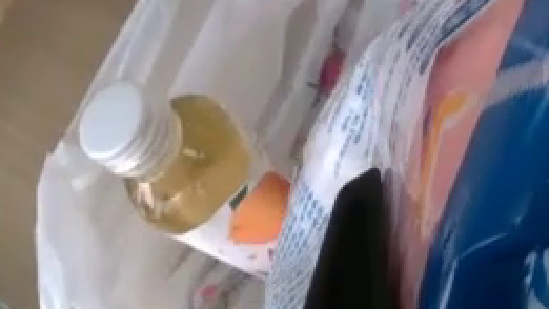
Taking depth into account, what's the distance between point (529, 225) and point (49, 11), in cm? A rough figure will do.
75 cm
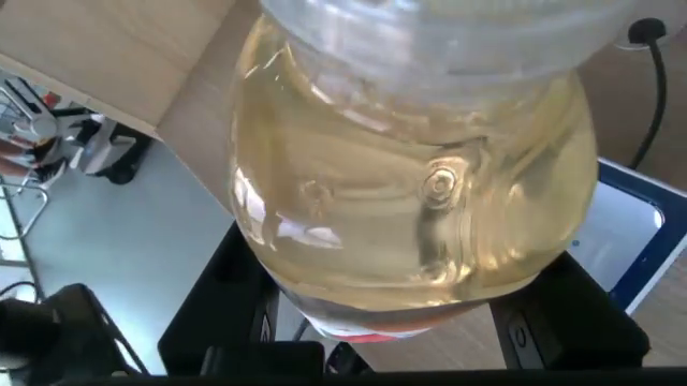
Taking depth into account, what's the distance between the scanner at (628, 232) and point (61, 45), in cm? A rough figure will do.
70 cm
